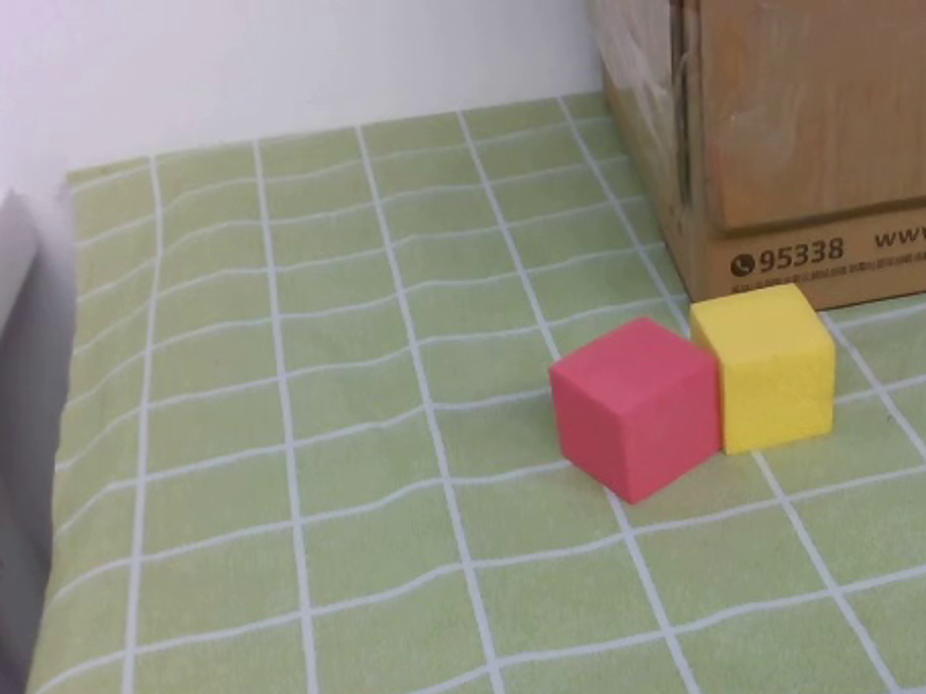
Measured across, the red cube comes to 5.8cm.
